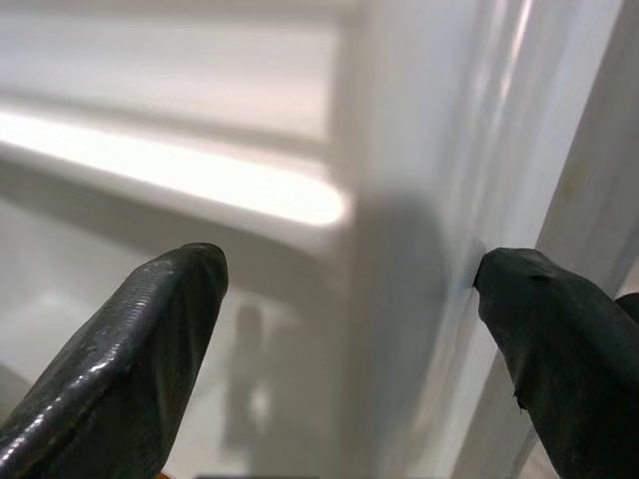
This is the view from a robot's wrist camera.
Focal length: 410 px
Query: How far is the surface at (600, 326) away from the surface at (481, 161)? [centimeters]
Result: 4 centimeters.
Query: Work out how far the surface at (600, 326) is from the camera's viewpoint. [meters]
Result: 0.07 meters.
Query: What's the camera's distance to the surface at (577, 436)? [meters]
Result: 0.07 meters.
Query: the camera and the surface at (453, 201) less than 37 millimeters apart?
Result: No.
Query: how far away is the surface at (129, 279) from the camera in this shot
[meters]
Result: 0.07 meters.
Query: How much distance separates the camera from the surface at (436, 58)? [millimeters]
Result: 75 millimeters.
